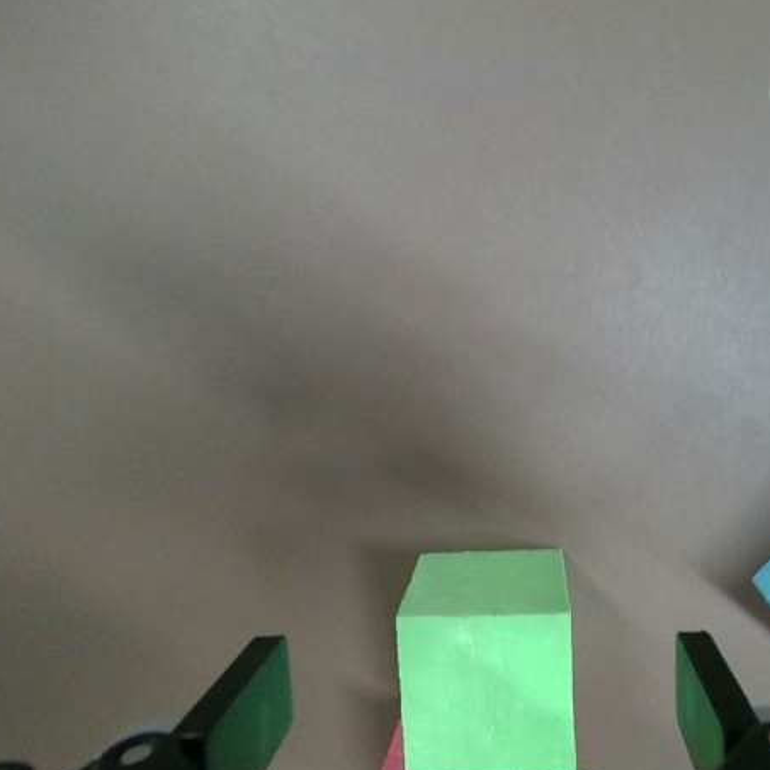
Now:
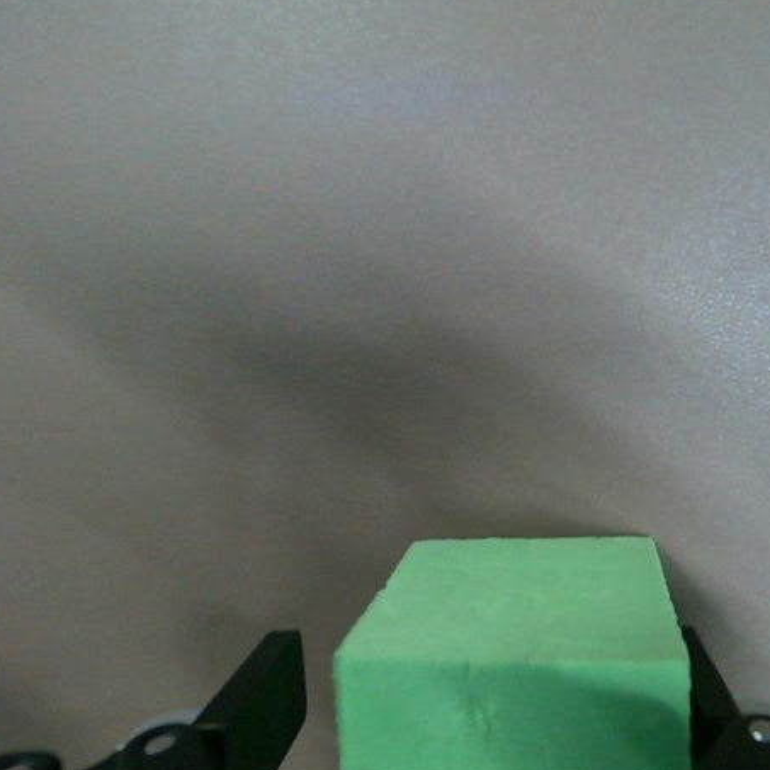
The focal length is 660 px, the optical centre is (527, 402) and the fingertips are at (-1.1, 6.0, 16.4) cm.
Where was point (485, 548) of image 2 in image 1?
[464, 557]
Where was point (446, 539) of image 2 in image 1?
[440, 553]
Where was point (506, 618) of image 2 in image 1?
[481, 596]
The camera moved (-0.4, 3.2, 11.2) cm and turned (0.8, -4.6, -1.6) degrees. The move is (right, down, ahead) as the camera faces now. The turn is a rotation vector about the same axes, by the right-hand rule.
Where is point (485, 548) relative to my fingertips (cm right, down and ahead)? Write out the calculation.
Same point in image 1: (464, 557)
Lens distortion: too large to triangulate
Estimated depth ≈ 15.0 cm
Right of the camera = (x − centre x) × depth / focal length = (485 − 527) × 15.0 / 660 = -1.0 cm
Down from the camera = (y − centre y) × depth / focal length = (548 − 402) × 15.0 / 660 = 3.3 cm
From the fingertips = (right, down, depth) − fingertips = (-1.0, 3.3, 15.0) − (-1.1, 6.0, 16.4) = (0.1, -2.7, -1.4) cm
Would the fingertips close on that exact spot? no
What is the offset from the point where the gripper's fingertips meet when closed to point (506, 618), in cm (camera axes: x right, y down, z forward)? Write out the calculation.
Same point in image 1: (481, 596)
Lens distortion: too large to triangulate
Estimated depth ≈ 11.5 cm
Right of the camera = (x − centre x) × depth / focal length = (506 − 527) × 11.5 / 660 = -0.4 cm
Down from the camera = (y − centre y) × depth / focal length = (618 − 402) × 11.5 / 660 = 3.8 cm
From the fingertips = (right, down, depth) − fingertips = (-0.4, 3.8, 11.5) − (-1.1, 6.0, 16.4) = (0.7, -2.2, -4.9) cm
Would the fingertips close on that exact spot? no
